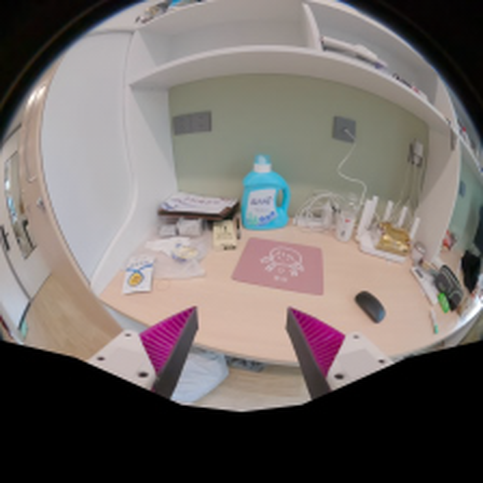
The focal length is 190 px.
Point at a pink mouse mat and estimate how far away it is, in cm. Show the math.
Location: (279, 266)
Endpoints: (240, 259), (321, 271)
Size in pixels = √((321 - 240)² + (271 - 259)²) = 82 px
Physical size ≈ 25.4 cm
Depth = focal length × physical size / size in pixels = 190 × 25.4 / 82 = 58.9 cm
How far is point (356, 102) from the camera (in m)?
0.44
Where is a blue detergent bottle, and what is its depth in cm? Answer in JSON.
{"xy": [264, 197], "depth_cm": 64.2}
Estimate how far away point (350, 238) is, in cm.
66.6
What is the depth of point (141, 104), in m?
0.46
